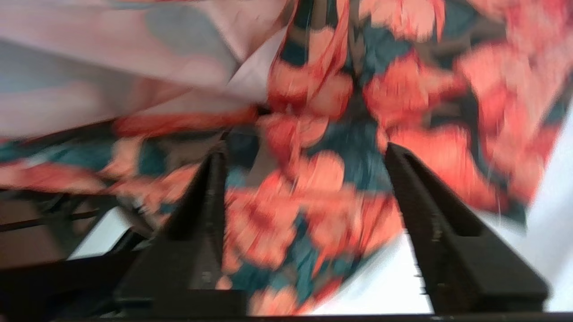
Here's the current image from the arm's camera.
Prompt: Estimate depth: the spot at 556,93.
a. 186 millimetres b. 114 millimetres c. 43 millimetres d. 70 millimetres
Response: a

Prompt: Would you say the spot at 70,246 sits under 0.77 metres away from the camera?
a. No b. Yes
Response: b

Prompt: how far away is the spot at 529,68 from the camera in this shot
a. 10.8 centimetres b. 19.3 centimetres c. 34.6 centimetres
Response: b

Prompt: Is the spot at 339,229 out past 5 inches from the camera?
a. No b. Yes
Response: b

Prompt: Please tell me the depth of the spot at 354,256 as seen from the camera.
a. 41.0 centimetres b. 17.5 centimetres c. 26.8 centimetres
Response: c

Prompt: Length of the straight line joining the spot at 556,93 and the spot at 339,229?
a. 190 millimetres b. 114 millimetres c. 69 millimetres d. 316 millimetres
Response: a

